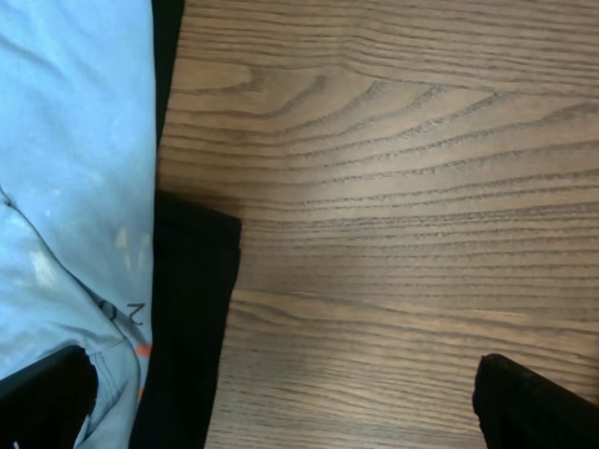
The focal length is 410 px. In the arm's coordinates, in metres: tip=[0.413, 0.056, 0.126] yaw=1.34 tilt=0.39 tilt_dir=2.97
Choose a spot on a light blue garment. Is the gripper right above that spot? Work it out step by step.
Light blue garment: pixel (21, 82)
Where the gripper would land: (288, 270)
Error right in the picture ≈ -0.139 m
Error up in the picture ≈ 0.099 m
Picture right, in the arm's axes = (cos(yaw), sin(yaw)) = (cos(1.34), sin(1.34)) = (0.229, 0.973)
Picture up, in the arm's axes = (-sin(yaw), cos(yaw)) = (-0.973, 0.229)
Move = error right × picture right + error up × picture up = -0.139 × (0.229, 0.973) + 0.099 × (-0.973, 0.229) = (-0.128, -0.113) m
New position = tip + move = (0.413, 0.056) + (-0.128, -0.113) = (0.285, -0.057) m
Length of the move = √((-0.128)² + (-0.113)²) = 0.171 m
Lined up (within 0.02 m)? 0.171 ≥ 0.02, so no
